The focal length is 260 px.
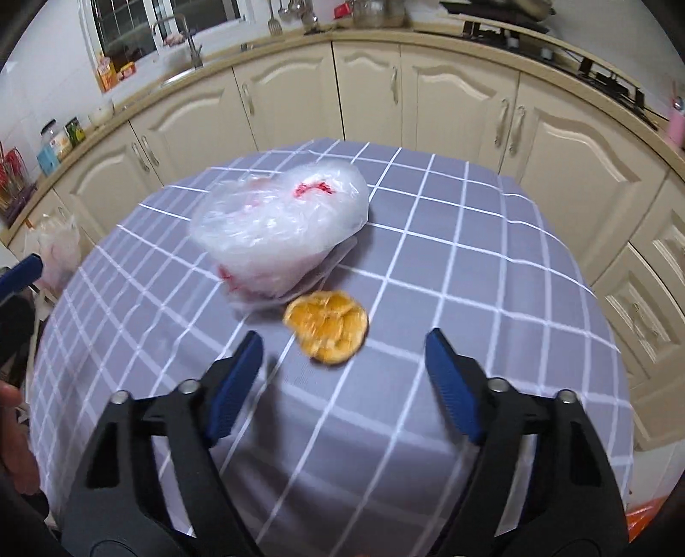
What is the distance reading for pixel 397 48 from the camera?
24.26 inches

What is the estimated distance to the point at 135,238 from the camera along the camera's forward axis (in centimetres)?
20.9

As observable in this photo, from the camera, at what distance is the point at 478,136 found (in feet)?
1.969

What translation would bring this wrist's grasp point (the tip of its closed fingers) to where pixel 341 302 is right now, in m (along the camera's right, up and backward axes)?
(-0.002, 0.017, -0.003)

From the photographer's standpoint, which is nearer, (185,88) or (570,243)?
(570,243)

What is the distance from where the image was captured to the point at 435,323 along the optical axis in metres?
0.128

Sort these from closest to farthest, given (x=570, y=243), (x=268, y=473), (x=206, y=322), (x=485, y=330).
(x=268, y=473) → (x=485, y=330) → (x=206, y=322) → (x=570, y=243)

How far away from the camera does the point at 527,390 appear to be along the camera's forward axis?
96mm

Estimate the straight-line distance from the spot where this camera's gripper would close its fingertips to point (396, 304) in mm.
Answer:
32

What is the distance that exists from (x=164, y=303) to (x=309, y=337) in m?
0.117

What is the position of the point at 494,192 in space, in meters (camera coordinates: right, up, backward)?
(0.121, 0.058, -0.183)

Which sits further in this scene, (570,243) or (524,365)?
(570,243)

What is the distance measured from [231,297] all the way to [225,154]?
39.92 inches

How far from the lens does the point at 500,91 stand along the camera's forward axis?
0.454 metres

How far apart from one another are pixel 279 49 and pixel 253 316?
1.072m

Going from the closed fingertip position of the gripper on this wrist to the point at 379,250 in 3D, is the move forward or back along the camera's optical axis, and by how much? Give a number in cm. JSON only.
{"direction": "forward", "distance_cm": 3.2}

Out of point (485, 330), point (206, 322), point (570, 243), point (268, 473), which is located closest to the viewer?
point (268, 473)

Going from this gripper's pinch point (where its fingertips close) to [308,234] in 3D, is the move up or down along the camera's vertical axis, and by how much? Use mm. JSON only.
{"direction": "up", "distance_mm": 51}

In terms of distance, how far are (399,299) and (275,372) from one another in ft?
0.247

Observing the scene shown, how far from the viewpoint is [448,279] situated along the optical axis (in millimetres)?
141

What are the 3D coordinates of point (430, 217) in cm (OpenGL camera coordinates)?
(5.8, 3.2, -17.2)

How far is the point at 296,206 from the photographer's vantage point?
0.136 meters

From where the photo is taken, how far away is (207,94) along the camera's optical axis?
0.726 m

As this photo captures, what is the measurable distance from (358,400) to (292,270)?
6.9cm

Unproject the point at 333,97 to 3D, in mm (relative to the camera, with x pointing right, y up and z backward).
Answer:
(-49, 753, -1023)

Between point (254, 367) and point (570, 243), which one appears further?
point (570, 243)

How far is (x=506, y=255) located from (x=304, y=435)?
0.153m
